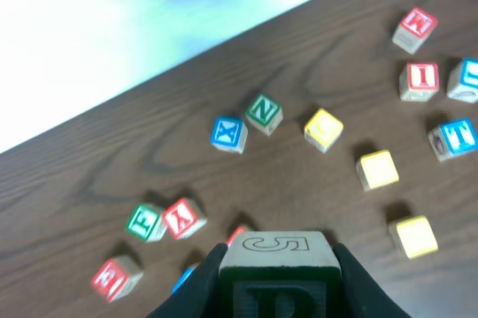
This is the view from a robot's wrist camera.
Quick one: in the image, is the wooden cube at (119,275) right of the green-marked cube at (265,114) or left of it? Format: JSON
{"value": "left"}

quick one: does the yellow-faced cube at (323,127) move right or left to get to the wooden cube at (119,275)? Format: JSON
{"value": "left"}

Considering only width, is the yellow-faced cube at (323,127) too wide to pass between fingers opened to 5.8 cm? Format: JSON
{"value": false}

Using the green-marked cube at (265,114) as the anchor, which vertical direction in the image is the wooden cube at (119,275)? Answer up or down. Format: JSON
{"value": "down"}

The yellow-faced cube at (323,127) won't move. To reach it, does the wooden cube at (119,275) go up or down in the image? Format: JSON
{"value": "up"}

